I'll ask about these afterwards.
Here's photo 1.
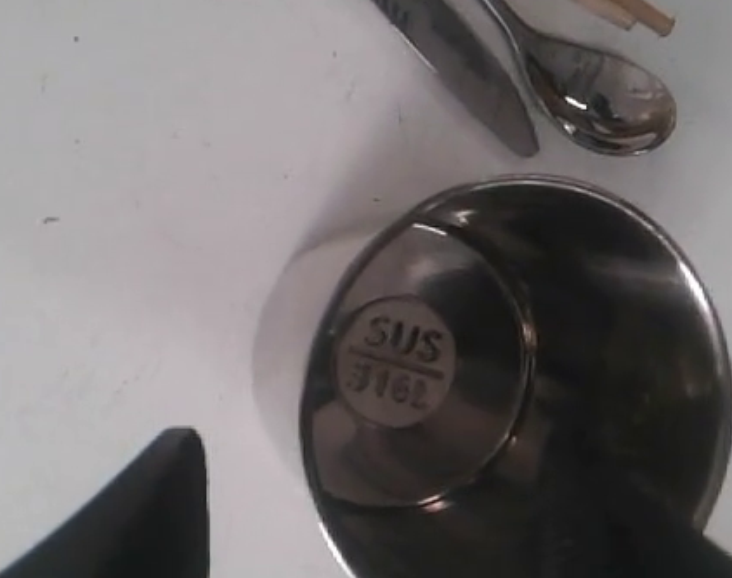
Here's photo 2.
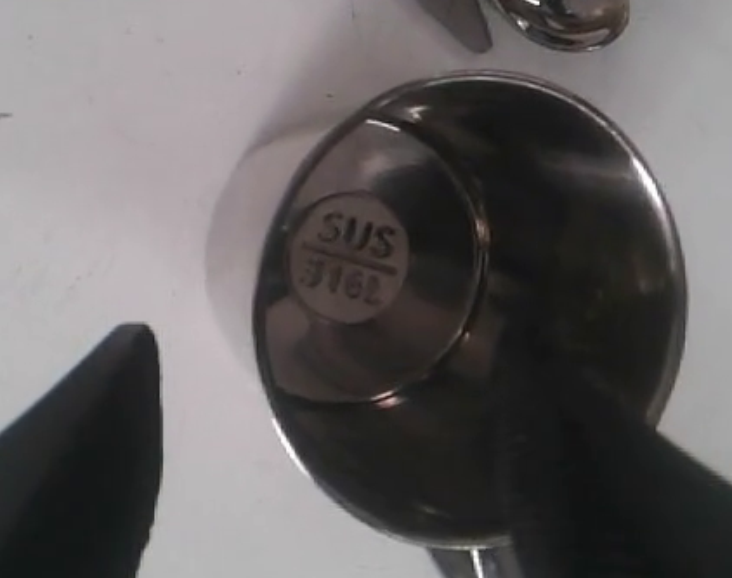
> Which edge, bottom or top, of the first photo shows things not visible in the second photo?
Top.
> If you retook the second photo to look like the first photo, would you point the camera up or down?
Up.
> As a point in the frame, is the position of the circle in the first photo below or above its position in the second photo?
Below.
